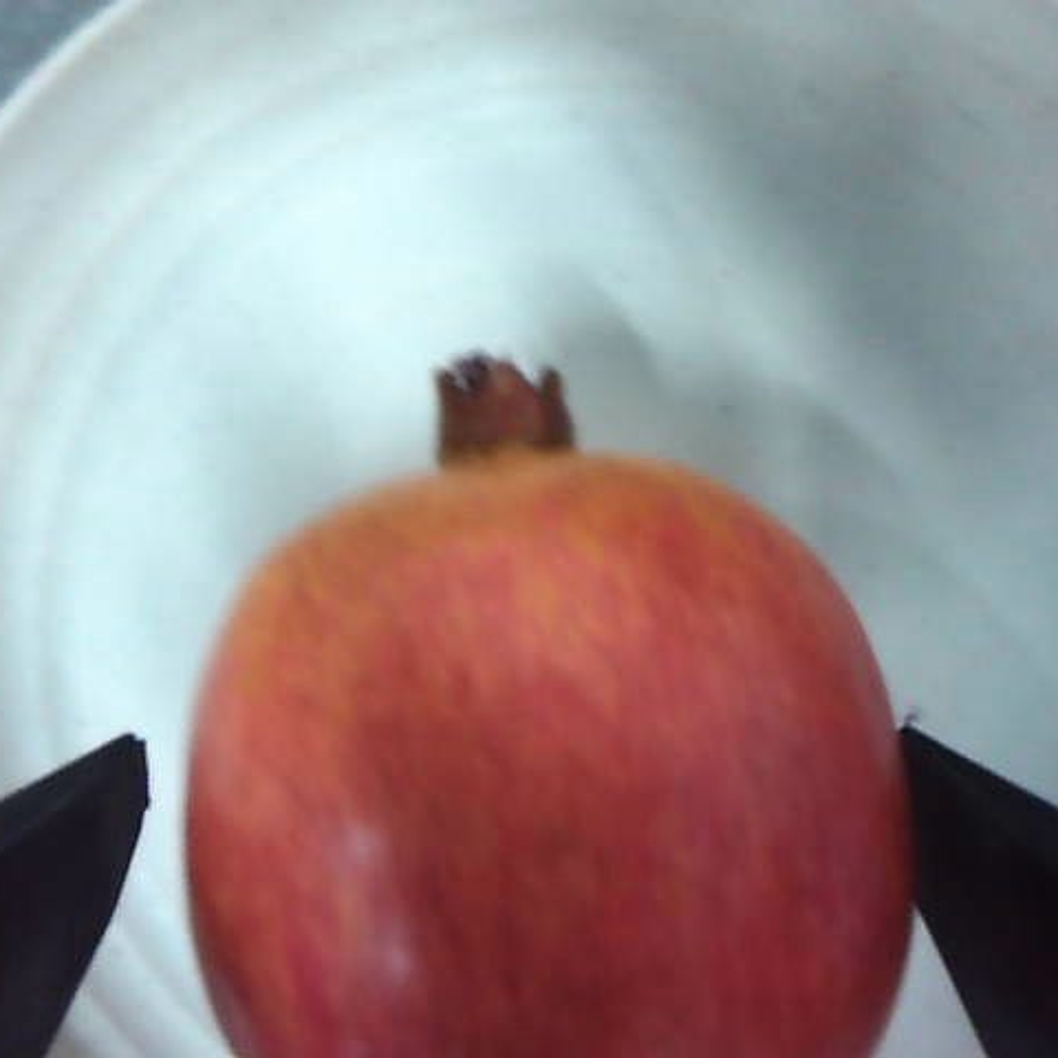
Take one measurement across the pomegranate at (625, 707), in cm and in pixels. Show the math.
Real size: about 6.6 cm
Edge pixels: (199, 707), (887, 707)
Apparent size = 887 - 199 = 688 px
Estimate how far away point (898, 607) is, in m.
0.141
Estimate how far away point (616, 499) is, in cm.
9.2
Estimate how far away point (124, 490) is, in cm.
15.2
